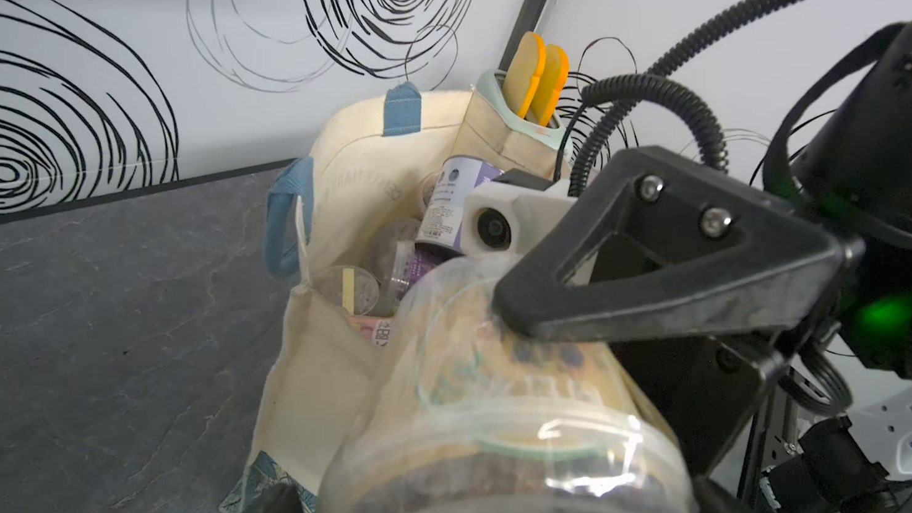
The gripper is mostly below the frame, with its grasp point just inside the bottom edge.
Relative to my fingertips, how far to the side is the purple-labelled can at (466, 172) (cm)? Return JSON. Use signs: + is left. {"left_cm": 2.0}
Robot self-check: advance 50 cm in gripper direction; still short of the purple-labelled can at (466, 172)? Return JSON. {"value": false}
